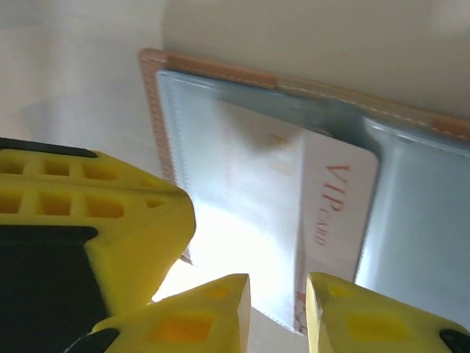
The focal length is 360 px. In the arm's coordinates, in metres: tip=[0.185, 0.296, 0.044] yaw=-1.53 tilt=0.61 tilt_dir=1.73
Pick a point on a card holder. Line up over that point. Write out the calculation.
Card holder: pixel (465, 240)
Spot straight below the gripper: (322, 240)
Error right in the picture ≈ 0.037 m
Error up in the picture ≈ 0.019 m
Picture right, in the arm's axes = (cos(yaw), sin(yaw)) = (cos(-1.53), sin(-1.53)) = (0.041, -0.999)
Picture up, in the arm's axes = (-sin(yaw), cos(yaw)) = (0.999, 0.041)
Move = error right * picture right + error up * picture up = 0.037 * (0.041, -0.999) + 0.019 * (0.999, 0.041) = (0.020, -0.036) m
Target = tip + move = (0.185, 0.296) + (0.020, -0.036) = (0.205, 0.260) m
Length of the move = sqrt(0.020^2 + (-0.036)^2) = 0.041 m
Lined up to begin with (within 0.02 m)? 0.041 >= 0.02, so no
